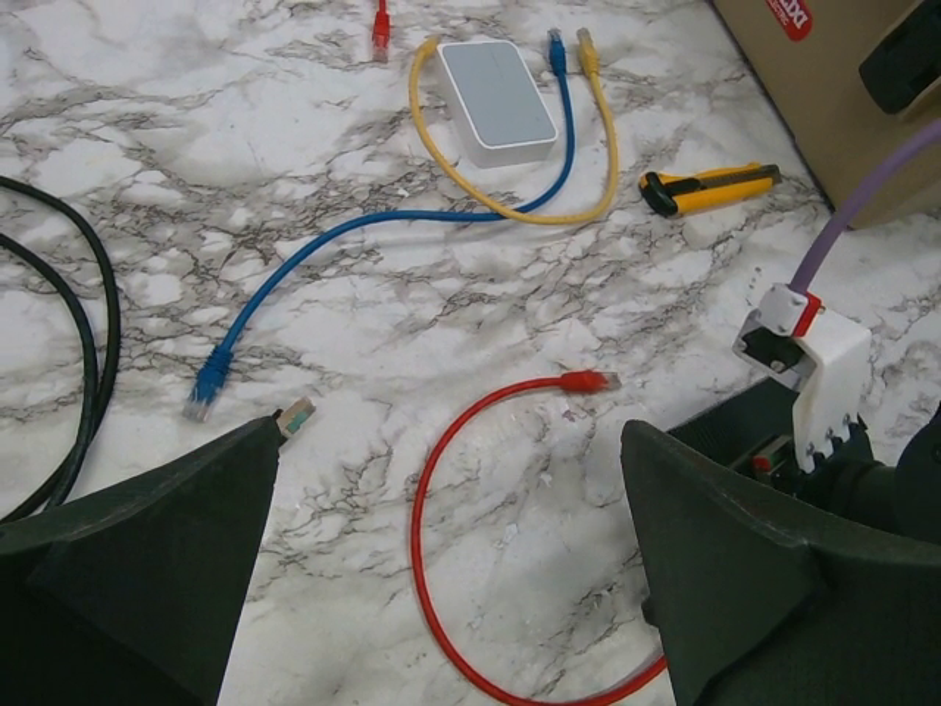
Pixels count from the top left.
Direction check: does moving the yellow-and-black tool handle to the red plug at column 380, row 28 mean going left or right in the image?
Left
Which direction on screen, down or up, brings the red plug to the yellow-and-black tool handle?
Down
After the gripper moves 700 millimeters in its pointing direction, are the fingertips short of the point level with the yellow-and-black tool handle? True or false?
False
